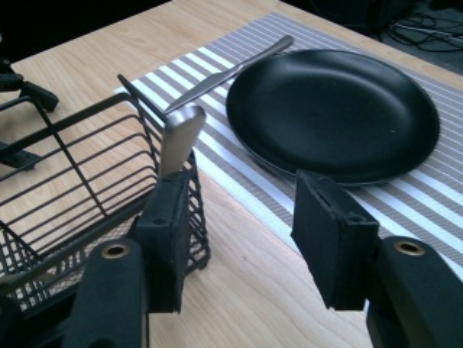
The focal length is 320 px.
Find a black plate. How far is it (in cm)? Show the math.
Position in the image: (333, 116)
Edges: (229, 95), (438, 136)
Size in the image = sqrt((438 - 229)^2 + (136 - 95)^2) = 213 px
Physical size ≈ 20.7 cm
Distance = focal length * physical size / size in the image = 320 * 20.7 / 213 = 31.1 cm
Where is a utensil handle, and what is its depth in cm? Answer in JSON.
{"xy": [285, 41], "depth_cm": 44.5}
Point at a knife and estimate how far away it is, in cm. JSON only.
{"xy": [217, 77], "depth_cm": 40.4}
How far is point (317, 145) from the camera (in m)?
0.315
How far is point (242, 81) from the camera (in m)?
0.361
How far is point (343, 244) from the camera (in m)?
0.070
